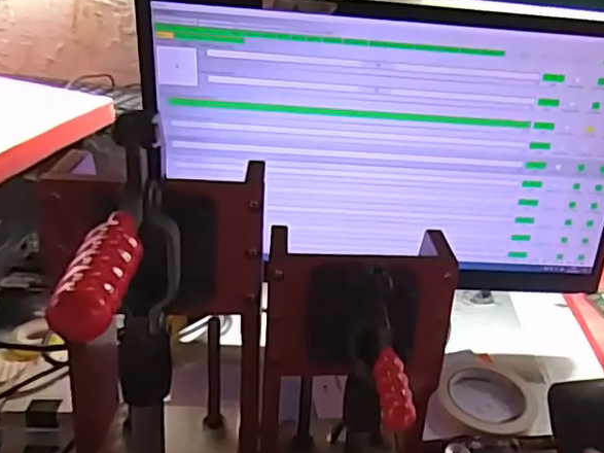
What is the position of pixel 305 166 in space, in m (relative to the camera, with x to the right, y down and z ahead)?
(0.005, -0.066, 0.652)

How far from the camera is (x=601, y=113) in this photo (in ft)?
1.862

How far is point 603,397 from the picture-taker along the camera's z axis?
1.460 ft

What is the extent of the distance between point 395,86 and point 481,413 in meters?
0.329

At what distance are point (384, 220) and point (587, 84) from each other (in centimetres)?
25.7

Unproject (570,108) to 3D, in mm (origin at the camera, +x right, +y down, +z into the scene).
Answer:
(270, -118, 569)

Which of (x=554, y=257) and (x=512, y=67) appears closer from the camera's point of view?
(x=512, y=67)

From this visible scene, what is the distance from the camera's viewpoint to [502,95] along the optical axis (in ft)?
1.868

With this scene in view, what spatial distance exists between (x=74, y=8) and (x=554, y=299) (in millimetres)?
740

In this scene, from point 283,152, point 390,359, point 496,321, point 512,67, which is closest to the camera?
point 390,359

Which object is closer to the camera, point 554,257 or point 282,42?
point 282,42

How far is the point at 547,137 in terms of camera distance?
0.587 metres

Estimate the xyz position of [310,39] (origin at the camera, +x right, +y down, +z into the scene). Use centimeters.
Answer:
(0.9, -17.5, 55.7)

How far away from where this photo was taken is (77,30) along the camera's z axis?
84.5 centimetres

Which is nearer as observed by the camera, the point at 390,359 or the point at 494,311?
the point at 390,359

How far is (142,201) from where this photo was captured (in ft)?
0.895

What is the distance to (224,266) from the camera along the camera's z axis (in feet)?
1.091

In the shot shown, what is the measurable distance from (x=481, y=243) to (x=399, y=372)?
1.391ft

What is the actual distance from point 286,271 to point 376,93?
0.969 feet

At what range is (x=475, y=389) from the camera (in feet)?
2.011

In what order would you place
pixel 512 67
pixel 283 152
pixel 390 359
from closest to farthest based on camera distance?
pixel 390 359 < pixel 512 67 < pixel 283 152

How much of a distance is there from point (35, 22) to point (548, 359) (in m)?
0.778

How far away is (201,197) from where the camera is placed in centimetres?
31.1
